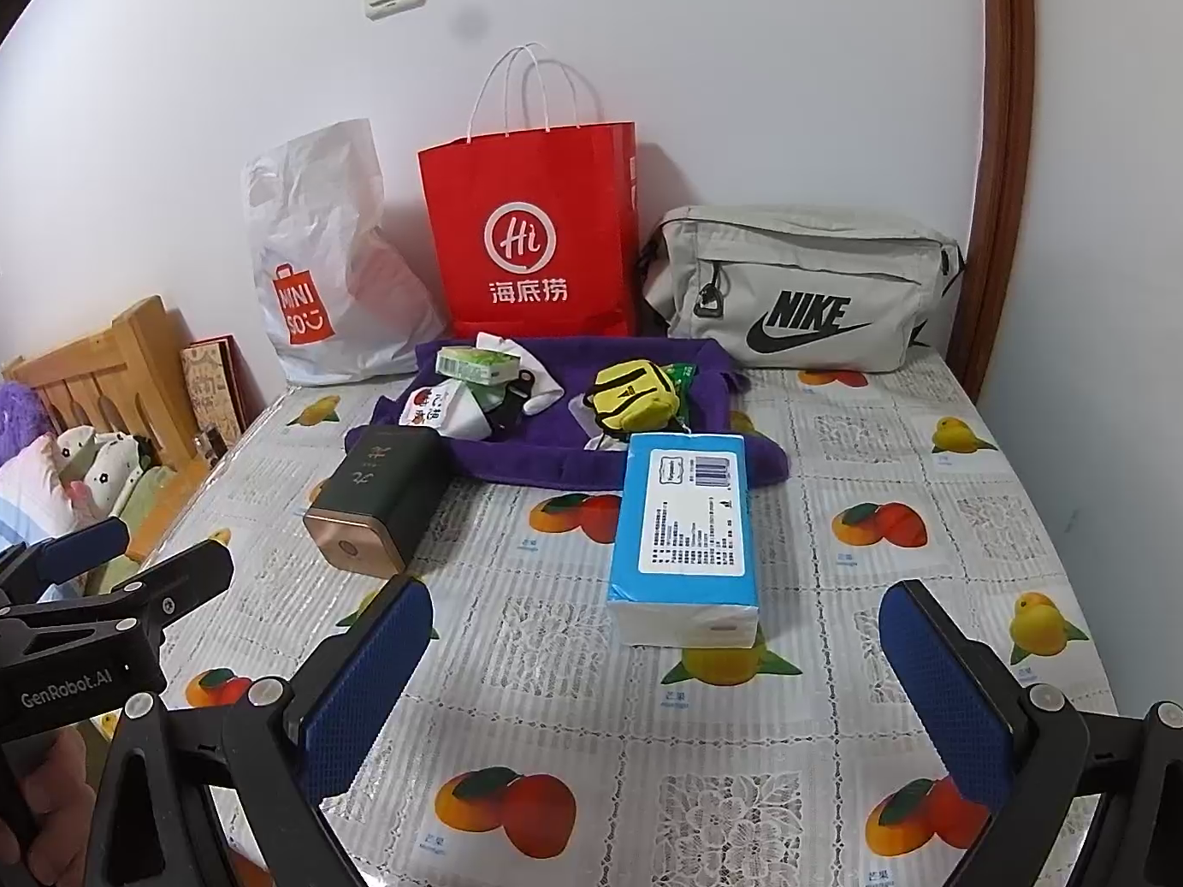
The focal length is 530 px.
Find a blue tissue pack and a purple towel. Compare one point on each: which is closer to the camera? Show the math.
Blue tissue pack: at (681, 582), depth: about 29.9 cm
Purple towel: at (543, 452), depth: about 43.2 cm
Compare the depths: 29.9 < 43.2
Closer to the camera: blue tissue pack
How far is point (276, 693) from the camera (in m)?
0.06
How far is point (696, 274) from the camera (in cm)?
57.8
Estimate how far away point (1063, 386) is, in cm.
50.4
